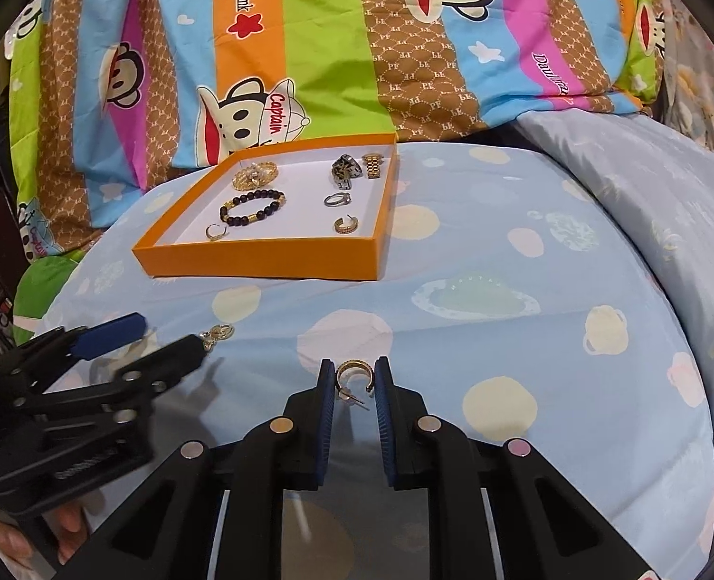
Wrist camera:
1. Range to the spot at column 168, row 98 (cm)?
43.4cm
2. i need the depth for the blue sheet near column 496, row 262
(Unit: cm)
17.7cm
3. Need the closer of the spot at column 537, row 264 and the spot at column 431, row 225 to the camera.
The spot at column 537, row 264
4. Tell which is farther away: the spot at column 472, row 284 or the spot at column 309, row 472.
The spot at column 472, row 284
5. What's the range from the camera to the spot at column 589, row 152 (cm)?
22.3cm
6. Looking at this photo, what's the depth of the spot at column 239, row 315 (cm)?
17.6cm
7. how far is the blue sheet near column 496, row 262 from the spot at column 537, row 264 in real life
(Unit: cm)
3.0cm
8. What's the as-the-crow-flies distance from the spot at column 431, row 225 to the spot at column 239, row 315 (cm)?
15.0cm
